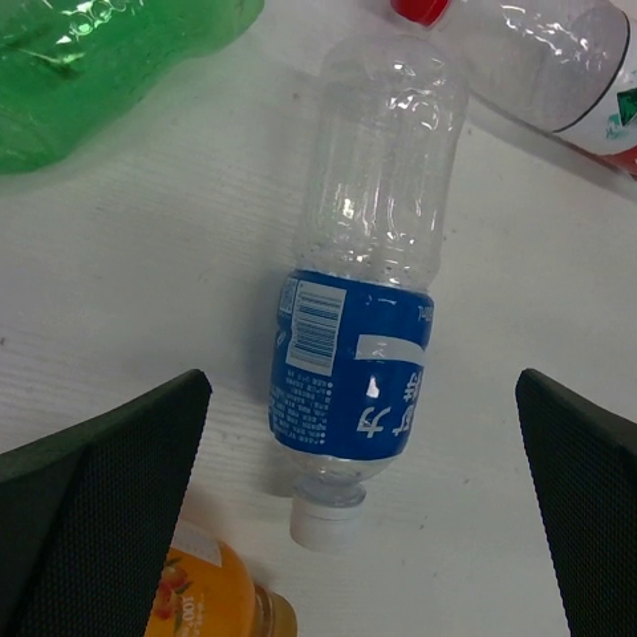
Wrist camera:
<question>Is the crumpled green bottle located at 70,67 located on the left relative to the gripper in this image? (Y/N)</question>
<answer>Y</answer>
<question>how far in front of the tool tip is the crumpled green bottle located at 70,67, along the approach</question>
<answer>That'd be 9.3 cm.</answer>
